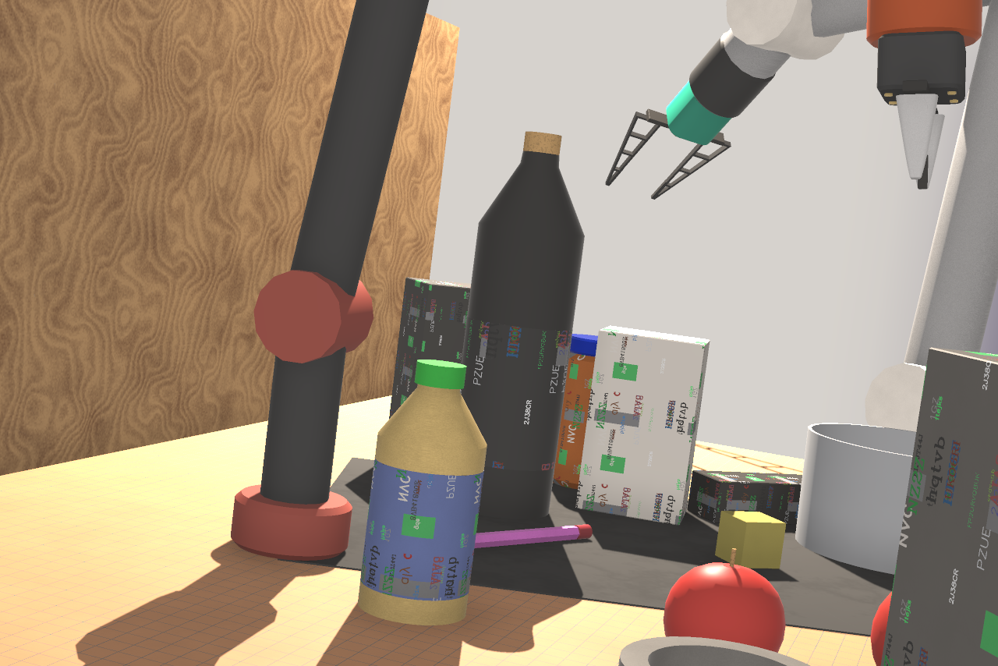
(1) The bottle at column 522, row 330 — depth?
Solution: 1.138 m
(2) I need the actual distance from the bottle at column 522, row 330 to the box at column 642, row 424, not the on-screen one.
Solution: 0.149 m
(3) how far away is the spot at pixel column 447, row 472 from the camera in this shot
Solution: 0.835 m
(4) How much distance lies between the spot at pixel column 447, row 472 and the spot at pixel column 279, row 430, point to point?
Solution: 0.167 m
